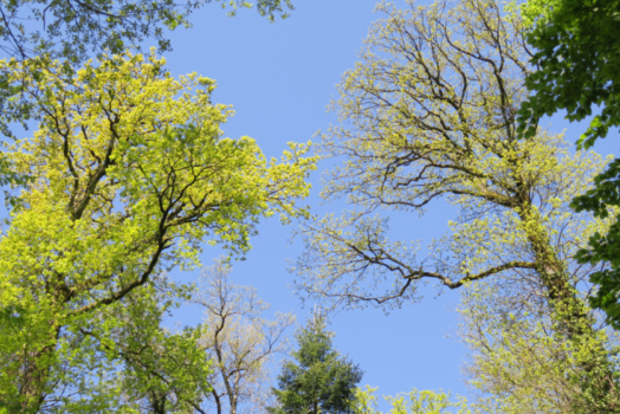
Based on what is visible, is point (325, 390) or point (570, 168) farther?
point (325, 390)

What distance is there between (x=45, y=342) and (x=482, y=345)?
37.0 feet

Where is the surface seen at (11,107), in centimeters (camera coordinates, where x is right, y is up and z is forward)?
(-499, 167, 841)

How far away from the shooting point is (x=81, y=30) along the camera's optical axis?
25.9 ft

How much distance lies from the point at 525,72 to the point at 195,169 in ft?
31.5

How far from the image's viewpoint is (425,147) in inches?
568

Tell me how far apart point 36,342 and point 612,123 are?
959 centimetres

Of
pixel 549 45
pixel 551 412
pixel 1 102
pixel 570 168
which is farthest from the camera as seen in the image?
pixel 570 168

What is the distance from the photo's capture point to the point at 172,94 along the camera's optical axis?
47.2ft

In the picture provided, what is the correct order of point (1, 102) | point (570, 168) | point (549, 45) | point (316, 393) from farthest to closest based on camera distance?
point (316, 393) > point (570, 168) > point (1, 102) > point (549, 45)

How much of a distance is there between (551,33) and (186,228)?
10.1 meters

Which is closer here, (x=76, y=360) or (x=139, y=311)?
(x=76, y=360)

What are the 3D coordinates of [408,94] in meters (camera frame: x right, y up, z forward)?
(2.99, 3.42, 15.08)

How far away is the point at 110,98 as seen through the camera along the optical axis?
1339cm

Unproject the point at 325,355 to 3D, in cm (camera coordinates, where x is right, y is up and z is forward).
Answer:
(59, -544, 1828)

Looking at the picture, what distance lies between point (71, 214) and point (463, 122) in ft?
35.7

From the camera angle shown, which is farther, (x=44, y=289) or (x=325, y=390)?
(x=325, y=390)

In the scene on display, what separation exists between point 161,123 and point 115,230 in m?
4.00

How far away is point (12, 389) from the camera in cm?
860

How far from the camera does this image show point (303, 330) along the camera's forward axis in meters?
18.9

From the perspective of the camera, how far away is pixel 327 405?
1716cm

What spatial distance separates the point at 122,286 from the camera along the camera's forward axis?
11.2 m

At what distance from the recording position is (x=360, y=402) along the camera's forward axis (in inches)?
672
